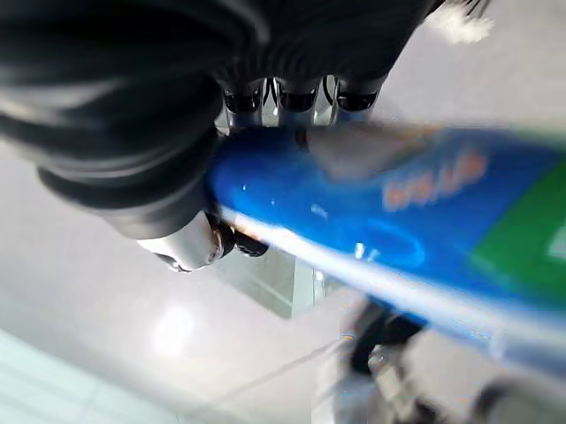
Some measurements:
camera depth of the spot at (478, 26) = 17 inches
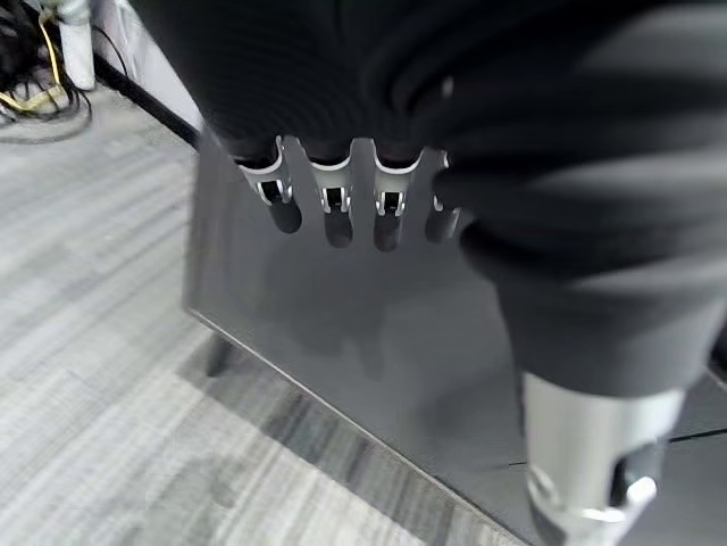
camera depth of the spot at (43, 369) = 21 inches
